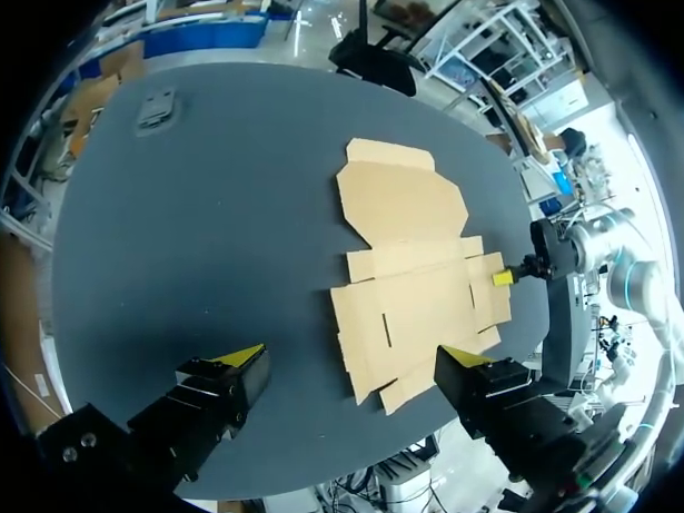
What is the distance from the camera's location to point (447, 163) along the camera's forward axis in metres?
0.45

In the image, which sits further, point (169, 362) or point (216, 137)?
point (216, 137)

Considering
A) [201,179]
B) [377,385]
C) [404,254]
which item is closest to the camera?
[201,179]

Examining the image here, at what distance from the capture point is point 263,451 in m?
0.19

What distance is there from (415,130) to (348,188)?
254 millimetres

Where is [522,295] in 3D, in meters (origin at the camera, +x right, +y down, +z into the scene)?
(0.467, 0.095, 0.470)

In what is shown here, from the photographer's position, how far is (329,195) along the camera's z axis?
30.8 centimetres

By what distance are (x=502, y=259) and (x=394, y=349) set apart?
33.8cm

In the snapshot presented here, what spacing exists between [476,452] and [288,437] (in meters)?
2.07

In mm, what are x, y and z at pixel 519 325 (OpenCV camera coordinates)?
(443, 167, 441)

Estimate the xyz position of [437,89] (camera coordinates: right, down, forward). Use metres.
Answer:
(1.136, -2.076, 2.157)

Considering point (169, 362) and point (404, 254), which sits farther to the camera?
point (404, 254)

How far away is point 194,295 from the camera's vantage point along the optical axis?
212mm

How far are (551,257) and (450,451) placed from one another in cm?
164.5

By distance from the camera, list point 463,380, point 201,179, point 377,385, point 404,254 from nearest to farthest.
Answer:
1. point 463,380
2. point 201,179
3. point 377,385
4. point 404,254

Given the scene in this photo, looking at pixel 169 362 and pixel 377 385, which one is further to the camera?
pixel 377 385

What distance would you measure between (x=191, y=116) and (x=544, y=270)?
648 millimetres

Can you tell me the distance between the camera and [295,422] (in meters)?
0.22

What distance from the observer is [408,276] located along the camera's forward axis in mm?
325

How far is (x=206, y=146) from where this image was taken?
0.25 metres

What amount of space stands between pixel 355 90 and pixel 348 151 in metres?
0.19

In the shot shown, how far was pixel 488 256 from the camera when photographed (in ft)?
1.37

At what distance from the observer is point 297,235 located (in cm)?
27.6
